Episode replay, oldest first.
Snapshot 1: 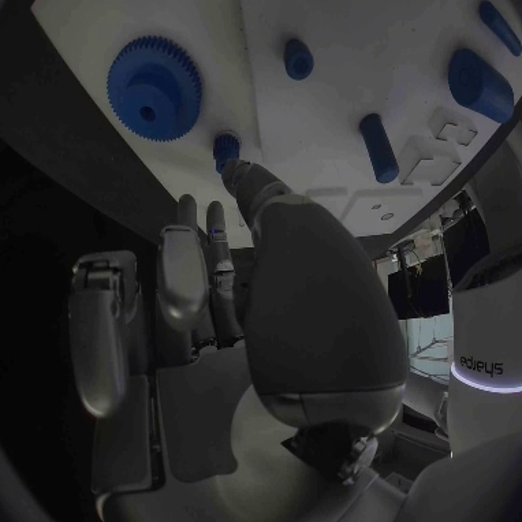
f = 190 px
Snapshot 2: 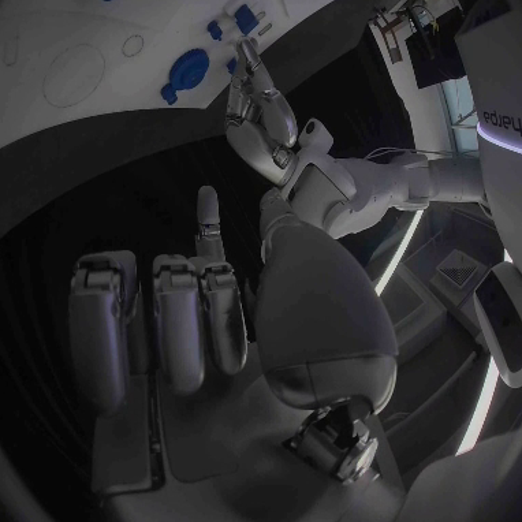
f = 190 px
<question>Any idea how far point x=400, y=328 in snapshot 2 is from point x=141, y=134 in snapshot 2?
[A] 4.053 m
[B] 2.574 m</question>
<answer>[B]</answer>
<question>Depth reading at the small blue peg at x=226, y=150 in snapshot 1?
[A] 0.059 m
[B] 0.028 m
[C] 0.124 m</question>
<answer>[C]</answer>
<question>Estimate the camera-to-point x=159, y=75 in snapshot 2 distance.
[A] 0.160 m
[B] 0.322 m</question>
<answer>[A]</answer>
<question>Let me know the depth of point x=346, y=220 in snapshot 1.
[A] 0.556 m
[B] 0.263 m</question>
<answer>[B]</answer>
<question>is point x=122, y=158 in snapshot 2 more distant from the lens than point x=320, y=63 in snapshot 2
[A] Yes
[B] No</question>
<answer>[B]</answer>
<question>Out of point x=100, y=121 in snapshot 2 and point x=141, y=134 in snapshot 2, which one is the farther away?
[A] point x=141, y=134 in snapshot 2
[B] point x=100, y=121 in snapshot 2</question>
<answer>[A]</answer>
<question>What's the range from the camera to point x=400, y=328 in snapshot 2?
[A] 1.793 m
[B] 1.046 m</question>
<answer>[A]</answer>
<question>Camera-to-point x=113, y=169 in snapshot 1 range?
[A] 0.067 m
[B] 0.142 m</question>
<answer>[B]</answer>
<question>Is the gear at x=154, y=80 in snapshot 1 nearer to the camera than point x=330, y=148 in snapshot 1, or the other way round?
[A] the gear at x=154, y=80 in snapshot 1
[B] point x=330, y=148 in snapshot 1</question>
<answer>[A]</answer>
